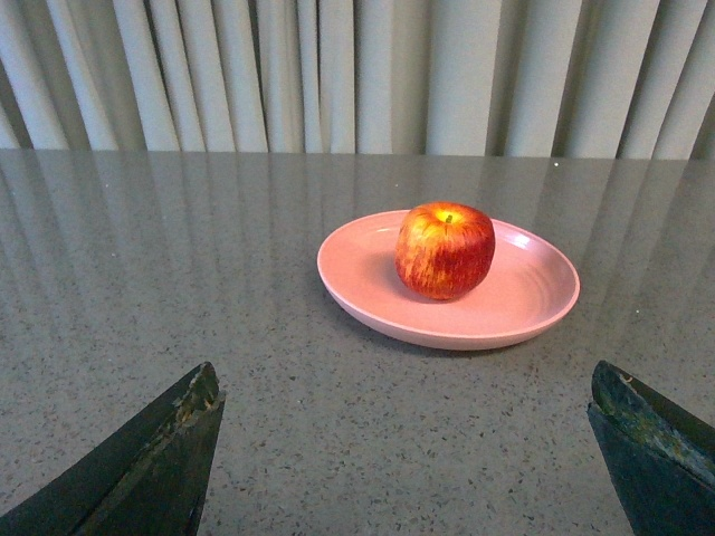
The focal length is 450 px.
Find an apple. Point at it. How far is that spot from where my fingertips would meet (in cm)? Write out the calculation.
Where the fingertips would meet: at (396, 368), depth ≈ 10.2 cm
Apple: at (445, 248), depth ≈ 29.4 cm
Ahead = object depth - fingertip depth = 29.4 - 10.2 = 19.2 cm
Right of the fingertips ≈ 4.9 cm
Down from the fingertips ≈ -3.8 cm
Distance = √(ahead² + right² + down²) = √(19.2² + 4.9² + (-3.8)²) = 20.2 cm
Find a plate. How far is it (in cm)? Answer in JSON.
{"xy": [530, 289], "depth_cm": 34.4}
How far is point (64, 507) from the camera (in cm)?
6.1
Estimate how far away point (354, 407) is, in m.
0.245
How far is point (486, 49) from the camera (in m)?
0.635
